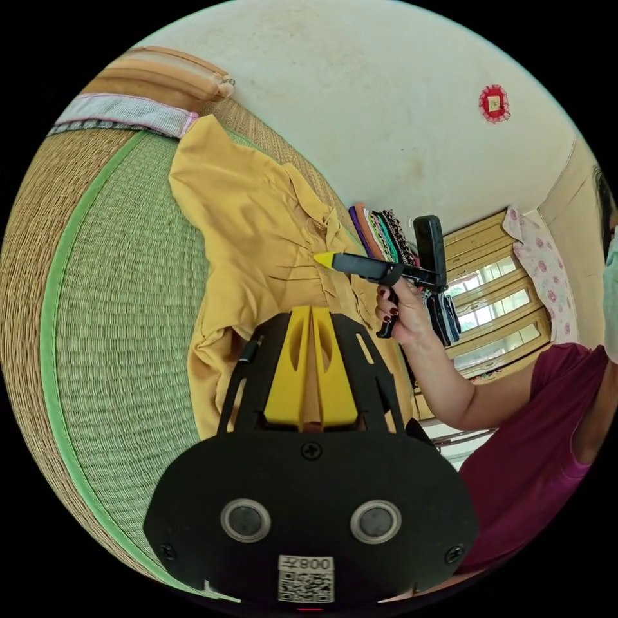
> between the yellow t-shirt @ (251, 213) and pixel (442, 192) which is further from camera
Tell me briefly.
Farther: pixel (442, 192)
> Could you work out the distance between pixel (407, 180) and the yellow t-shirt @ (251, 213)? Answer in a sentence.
I get 45.2 in.
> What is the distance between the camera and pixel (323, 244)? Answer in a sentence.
Its depth is about 15.3 in.
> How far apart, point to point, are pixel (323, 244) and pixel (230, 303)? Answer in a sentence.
My estimate is 12.5 in.
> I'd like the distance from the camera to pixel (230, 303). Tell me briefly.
Approximately 4.7 in.
